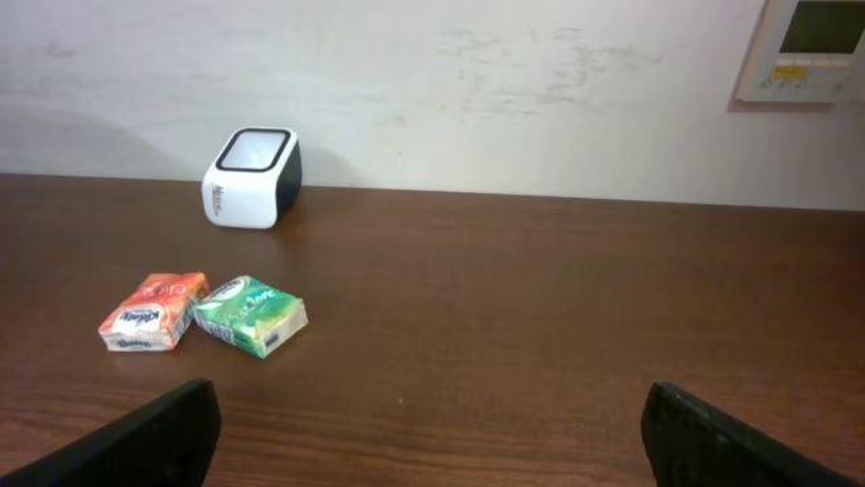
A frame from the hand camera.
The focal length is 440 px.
Q1. What's the sideways correction so the jaws line up with the orange snack packet @ 145,325 in inches?
A1. Left 8.6 in

Q2. The orange snack packet @ 145,325: how far in front of the fingers, along the direction the hand points in inches?
A2. About 8.0 in

